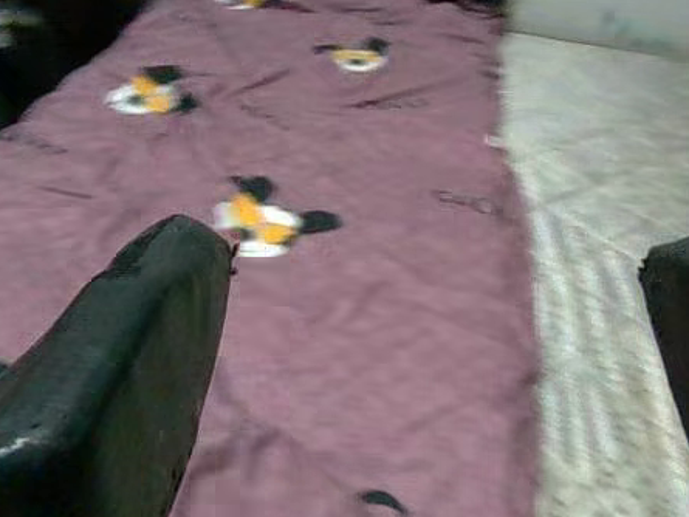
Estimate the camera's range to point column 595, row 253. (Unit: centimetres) It's roughly 69.4 cm from the lens.
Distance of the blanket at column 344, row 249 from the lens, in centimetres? The camera is 63.5 cm from the blanket at column 344, row 249.
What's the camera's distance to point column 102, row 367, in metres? 0.063 m.
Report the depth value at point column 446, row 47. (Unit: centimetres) 104.6 cm.
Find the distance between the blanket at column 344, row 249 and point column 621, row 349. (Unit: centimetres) ~28.0 cm
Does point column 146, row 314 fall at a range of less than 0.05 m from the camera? no
